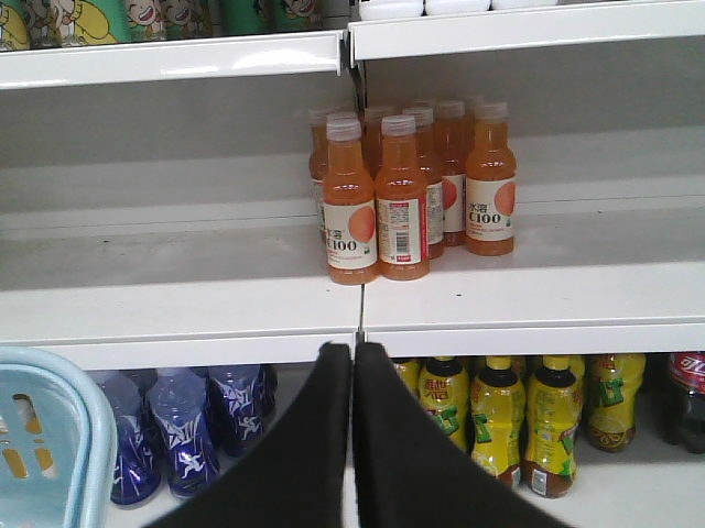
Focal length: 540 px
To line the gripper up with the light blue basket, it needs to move 14.7 cm to the left.
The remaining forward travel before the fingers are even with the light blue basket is 12.1 cm.
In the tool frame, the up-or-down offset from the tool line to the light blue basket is 13.0 cm down.
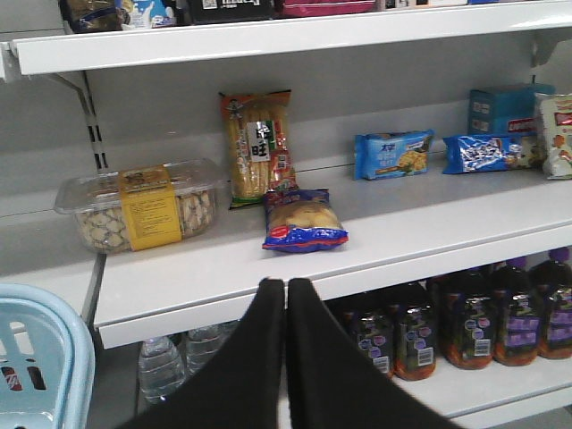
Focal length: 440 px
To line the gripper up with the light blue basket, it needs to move 14.3 cm to the left.
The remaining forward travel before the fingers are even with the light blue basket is 12.2 cm.
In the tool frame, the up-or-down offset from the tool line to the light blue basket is 10.8 cm down.
